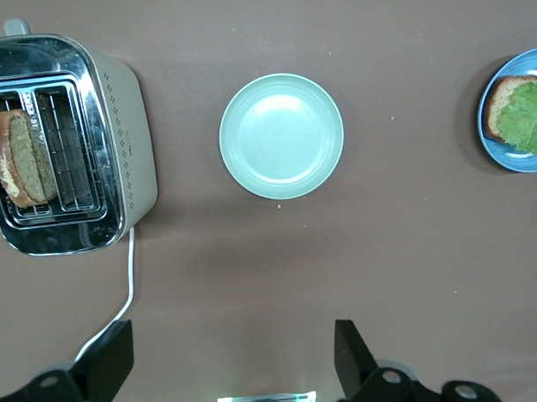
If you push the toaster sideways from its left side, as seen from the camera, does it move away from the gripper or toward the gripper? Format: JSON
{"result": "toward the gripper"}
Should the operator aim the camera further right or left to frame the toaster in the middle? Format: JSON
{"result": "left"}
